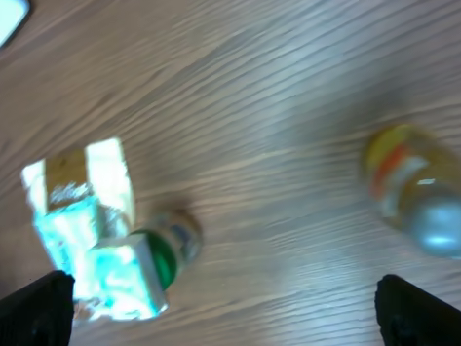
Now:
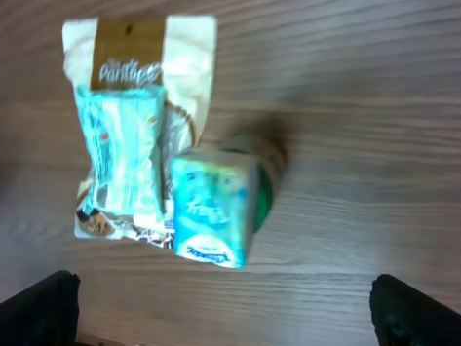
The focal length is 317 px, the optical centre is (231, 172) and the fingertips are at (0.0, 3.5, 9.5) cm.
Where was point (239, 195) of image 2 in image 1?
[134, 264]
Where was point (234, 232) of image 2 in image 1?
[140, 290]
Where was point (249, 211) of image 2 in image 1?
[146, 272]
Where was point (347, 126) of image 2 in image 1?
[225, 187]
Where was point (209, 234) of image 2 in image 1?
[125, 297]
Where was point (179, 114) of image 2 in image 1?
[112, 211]
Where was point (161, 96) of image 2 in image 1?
[94, 202]
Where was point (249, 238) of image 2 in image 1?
[157, 292]
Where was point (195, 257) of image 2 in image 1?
[124, 317]
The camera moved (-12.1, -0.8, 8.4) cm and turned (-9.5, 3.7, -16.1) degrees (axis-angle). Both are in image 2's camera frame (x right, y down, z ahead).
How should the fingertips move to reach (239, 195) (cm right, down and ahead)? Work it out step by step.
Same point in image 1: (134, 264)
Lens distortion: small
With the camera's turn undone = (134, 264) rotated by (9.5, -3.7, 16.1) degrees = (100, 178)
Shift in x = 100 − 239 = -139 px
Pixels from centre = 100 − 231 = -131 px
Depth = (focal length × move right − pixels from centre × move ahead) / shift = (317 × (-12.1) − (-131) × 8.4) / (-139) = (-3835.7 − (-1100.4)) / (-139) = -2735.3 / (-139) = 19.7 cm
Right of the camera = (x − centre x) × depth / focal length = (239 − 231) × 19.7 / 317 = 0.5 cm
Down from the camera = (y − centre y) × depth / focal length = (195 − 172) × 19.7 / 317 = 1.4 cm
Offset = (right, down, depth) − fingertips = (0.5, 1.4, 19.7) − (0.0, 3.5, 9.5) = (0.5, -2.1, 10.2) cm
Would the fingertips close on that exact spot? no
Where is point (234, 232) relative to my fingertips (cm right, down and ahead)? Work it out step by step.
Same point in image 1: (140, 290)
Lens distortion: small
With the camera's turn undone = (140, 290) rotated by (9.5, -3.7, 16.1) degrees = (100, 204)
Shift in x = 100 − 234 = -134 px
Pixels from centre = 100 − 231 = -131 px
Depth = (focal length × move right − pixels from centre × move ahead) / shift = (317 × (-12.1) − (-131) × 8.4) / (-134) = (-3835.7 − (-1100.4)) / (-134) = -2735.3 / (-134) = 20.4 cm
Right of the camera = (x − centre x) × depth / focal length = (234 − 231) × 20.4 / 317 = 0.2 cm
Down from the camera = (y − centre y) × depth / focal length = (232 − 172) × 20.4 / 317 = 3.9 cm
Offset = (right, down, depth) − fingertips = (0.2, 3.9, 20.4) − (0.0, 3.5, 9.5) = (0.2, 0.4, 10.9) cm
Would the fingertips close on that exact spot? no
